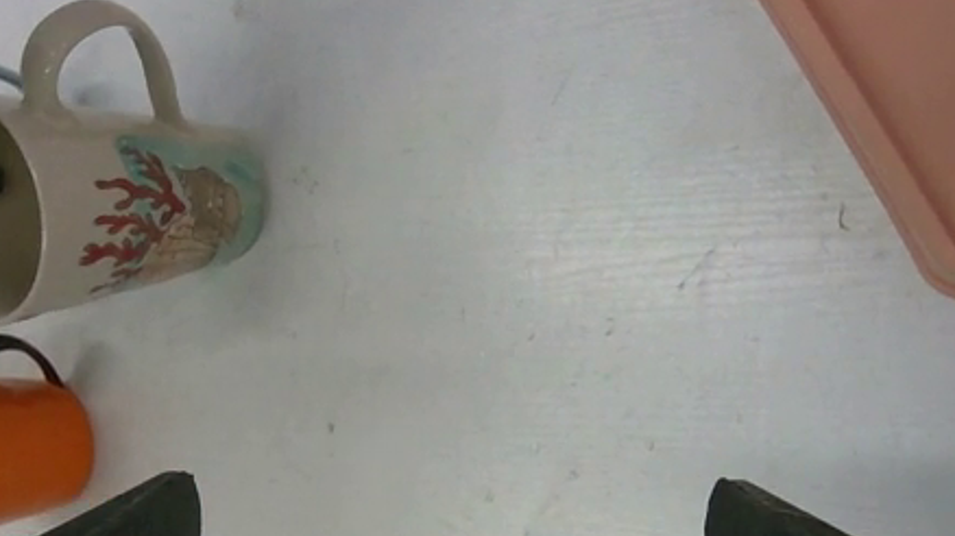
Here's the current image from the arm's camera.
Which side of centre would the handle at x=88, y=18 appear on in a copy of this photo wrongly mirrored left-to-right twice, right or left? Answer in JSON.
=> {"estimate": "left"}
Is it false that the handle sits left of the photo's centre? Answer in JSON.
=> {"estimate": "no"}
